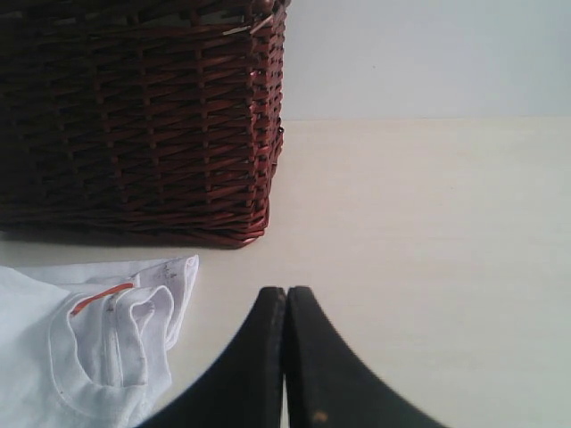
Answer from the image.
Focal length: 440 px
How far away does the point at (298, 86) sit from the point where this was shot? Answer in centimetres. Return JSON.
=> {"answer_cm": 62.5}
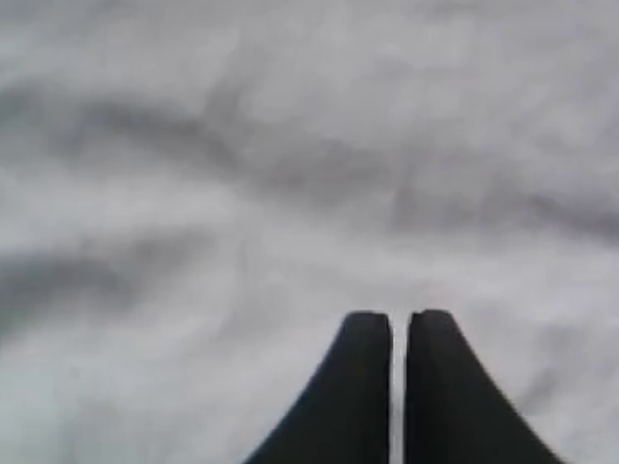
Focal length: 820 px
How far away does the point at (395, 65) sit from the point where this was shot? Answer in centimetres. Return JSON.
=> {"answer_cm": 16.8}
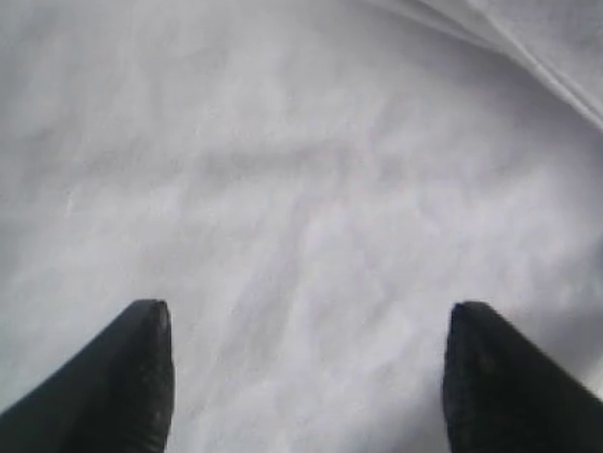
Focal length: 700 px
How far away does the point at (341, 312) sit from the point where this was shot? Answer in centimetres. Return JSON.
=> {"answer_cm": 19.5}
